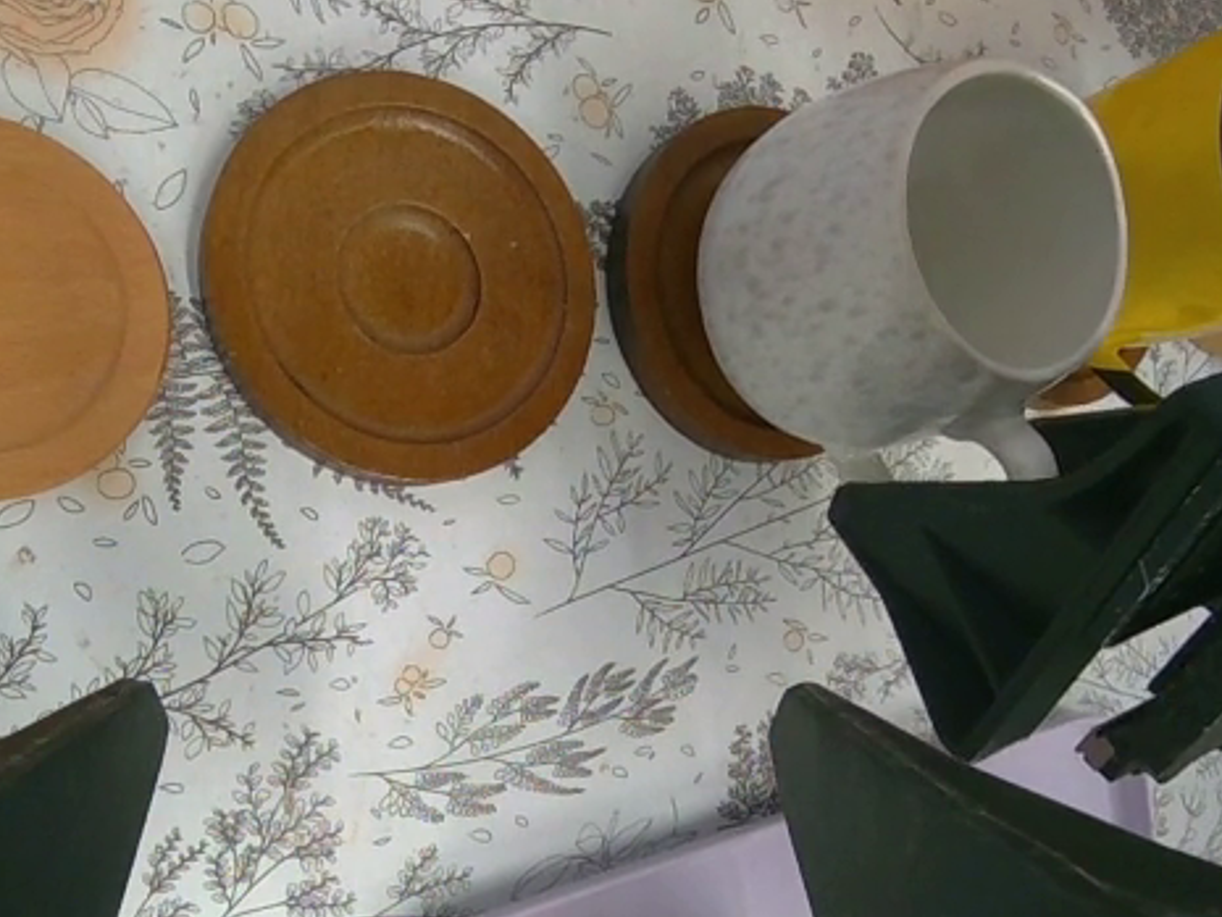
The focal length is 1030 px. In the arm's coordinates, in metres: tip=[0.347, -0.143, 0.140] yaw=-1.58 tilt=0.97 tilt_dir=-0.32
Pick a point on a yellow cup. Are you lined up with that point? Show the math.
Yellow cup: at (1215, 130)
Spot straight below the gripper: (271, 661)
Offset right in the picture ~ 0.233 m
Offset up in the picture ~ 0.144 m
Picture right, in the arm's axes = (cos(yaw), sin(yaw)) = (cos(-1.58), sin(-1.58)) = (-0.009, -1.000)
Picture up, in the arm's axes = (-sin(yaw), cos(yaw)) = (1.000, -0.009)
Move = offset right * picture right + offset up * picture up = 0.233 * (-0.009, -1.000) + 0.144 * (1.000, -0.009) = (0.142, -0.234) m
Target = tip + move = (0.347, -0.143) + (0.142, -0.234) = (0.489, -0.377) m
Length of the move = sqrt(0.142**2 + (-0.234)**2) = 0.274 m
Lined up (within 0.02 m)? 0.274 >= 0.02, so no
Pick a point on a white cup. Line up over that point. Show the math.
White cup: at (879, 292)
Spot straight below the gripper: (271, 661)
Offset right in the picture ~ 0.119 m
Offset up in the picture ~ 0.087 m
Picture right, in the arm's axes = (cos(yaw), sin(yaw)) = (cos(-1.58), sin(-1.58)) = (-0.009, -1.000)
Picture up, in the arm's axes = (-sin(yaw), cos(yaw)) = (1.000, -0.009)
Move = offset right * picture right + offset up * picture up = 0.119 * (-0.009, -1.000) + 0.087 * (1.000, -0.009) = (0.086, -0.120) m
Target = tip + move = (0.347, -0.143) + (0.086, -0.120) = (0.433, -0.263) m
Length of the move = sqrt(0.086**2 + (-0.120)**2) = 0.148 m
Lined up before moving (within 0.02 m)? 0.148 >= 0.02, so no
